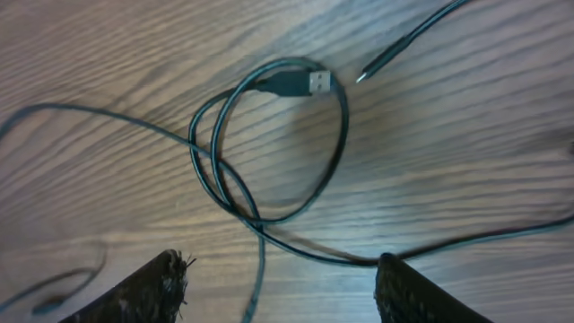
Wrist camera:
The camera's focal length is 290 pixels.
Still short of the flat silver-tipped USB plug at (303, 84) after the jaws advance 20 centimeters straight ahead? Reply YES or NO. NO
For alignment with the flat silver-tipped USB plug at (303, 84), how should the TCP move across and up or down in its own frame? 1.2 centimeters to the right / 3.7 centimeters up
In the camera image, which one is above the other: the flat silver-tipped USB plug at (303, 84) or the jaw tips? the flat silver-tipped USB plug at (303, 84)
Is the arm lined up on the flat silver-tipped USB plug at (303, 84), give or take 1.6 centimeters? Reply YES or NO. NO
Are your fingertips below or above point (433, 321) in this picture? above
